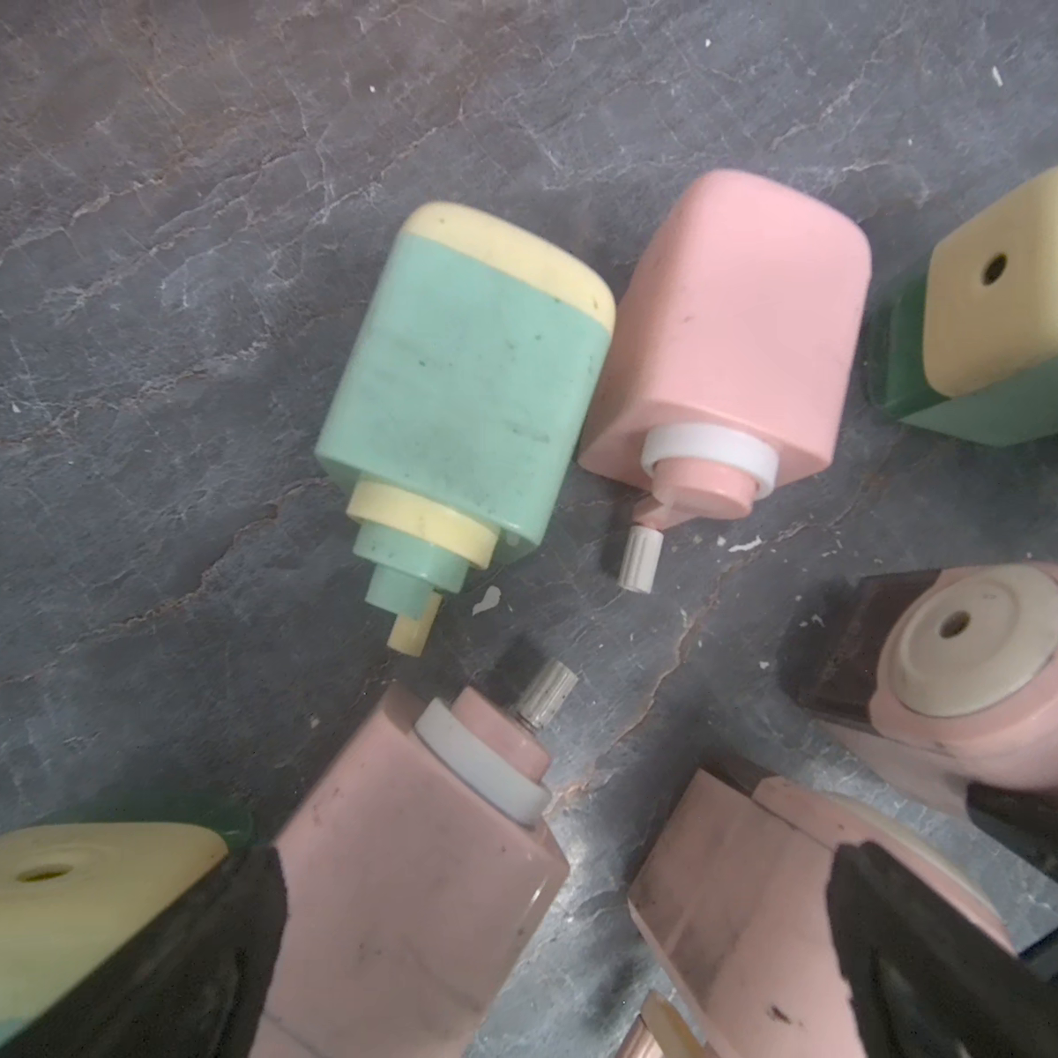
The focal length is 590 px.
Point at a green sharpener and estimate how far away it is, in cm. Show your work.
Position in the image: (472, 384)
Opposite edges: (384, 609), (528, 233)
Size in the image = √((528 − 384)² + (609 − 233)²) = 403 px
Actual size ≈ 8.6 cm
Distance = focal length × actual size / size in the image = 590 × 8.6 / 403 = 12.6 cm
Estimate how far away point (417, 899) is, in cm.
11.4
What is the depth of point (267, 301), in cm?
19.7
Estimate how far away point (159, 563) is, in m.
0.18
